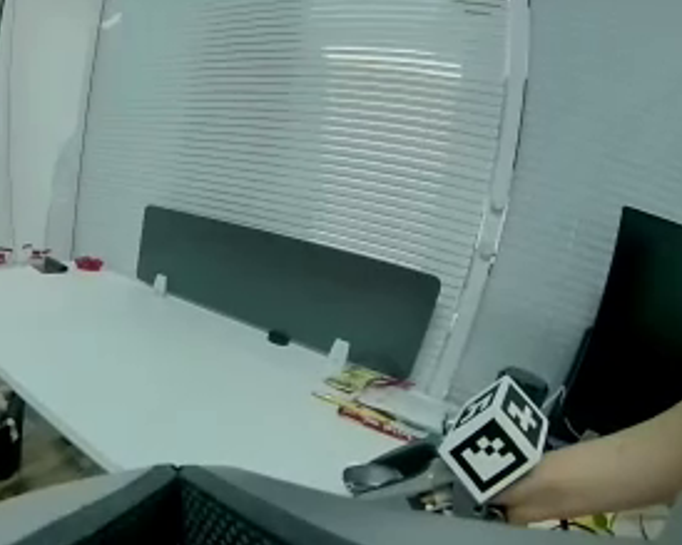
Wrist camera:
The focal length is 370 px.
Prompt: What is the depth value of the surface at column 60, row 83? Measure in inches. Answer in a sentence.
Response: The surface at column 60, row 83 has a depth from the camera of 64.2 inches.

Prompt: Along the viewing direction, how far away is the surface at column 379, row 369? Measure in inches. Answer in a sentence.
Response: From the lens, the surface at column 379, row 369 is about 35.2 inches away.

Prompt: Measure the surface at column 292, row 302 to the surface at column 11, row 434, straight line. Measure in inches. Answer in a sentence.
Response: A string stretched from the surface at column 292, row 302 to the surface at column 11, row 434 would measure 41.0 inches.

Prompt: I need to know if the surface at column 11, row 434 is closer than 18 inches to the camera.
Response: No.

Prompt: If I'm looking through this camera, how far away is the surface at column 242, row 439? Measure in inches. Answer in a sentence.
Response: From the lens, the surface at column 242, row 439 is about 20.2 inches away.

